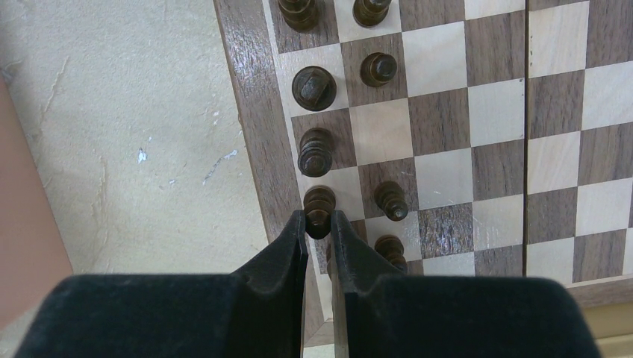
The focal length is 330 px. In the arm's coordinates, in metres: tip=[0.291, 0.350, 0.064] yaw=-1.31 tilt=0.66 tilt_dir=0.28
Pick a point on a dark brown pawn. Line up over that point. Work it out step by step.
Dark brown pawn: at (387, 193)
Going straight down, the gripper lands at: (320, 205)
Offset right in the picture ≈ 0.035 m
Offset up in the picture ≈ 0.006 m
Picture right, in the arm's axes = (cos(yaw), sin(yaw)) = (cos(-1.31), sin(-1.31)) = (0.258, -0.966)
Picture up, in the arm's axes = (-sin(yaw), cos(yaw)) = (0.966, 0.258)
Move = offset right * picture right + offset up * picture up = 0.035 * (0.258, -0.966) + 0.006 * (0.966, 0.258) = (0.015, -0.032) m
New position = tip + move = (0.291, 0.350) + (0.015, -0.032) = (0.306, 0.318) m
Length of the move = sqrt(0.015^2 + (-0.032)^2) = 0.035 m
Lined up before moving (within 0.02 m)? 0.035 >= 0.02, so no
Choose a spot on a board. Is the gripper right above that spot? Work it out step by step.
Board: at (429, 130)
Going straight down, the gripper lands at: (320, 205)
Offset right in the picture ≈ 0.056 m
Offset up in the picture ≈ 0.037 m
Picture right, in the arm's axes = (cos(yaw), sin(yaw)) = (cos(-1.31), sin(-1.31)) = (0.258, -0.966)
Picture up, in the arm's axes = (-sin(yaw), cos(yaw)) = (0.966, 0.258)
Move = offset right * picture right + offset up * picture up = 0.056 * (0.258, -0.966) + 0.037 * (0.966, 0.258) = (0.050, -0.045) m
New position = tip + move = (0.291, 0.350) + (0.050, -0.045) = (0.341, 0.305) m
Length of the move = sqrt(0.050^2 + (-0.045)^2) = 0.067 m
Lined up (within 0.02 m)? 0.067 >= 0.02, so no
